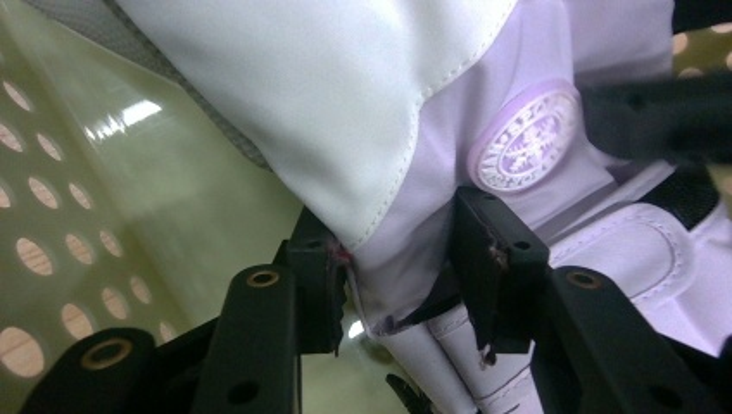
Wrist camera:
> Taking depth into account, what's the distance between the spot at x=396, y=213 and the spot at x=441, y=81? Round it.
4 cm
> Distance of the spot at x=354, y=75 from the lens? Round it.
8 cm
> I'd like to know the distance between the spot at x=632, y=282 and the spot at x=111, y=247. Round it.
16 cm
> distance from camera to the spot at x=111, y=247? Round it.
11 cm
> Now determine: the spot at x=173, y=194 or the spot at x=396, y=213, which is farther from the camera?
the spot at x=173, y=194
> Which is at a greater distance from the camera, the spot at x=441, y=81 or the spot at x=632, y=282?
the spot at x=632, y=282
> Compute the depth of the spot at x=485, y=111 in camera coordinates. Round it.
10 cm
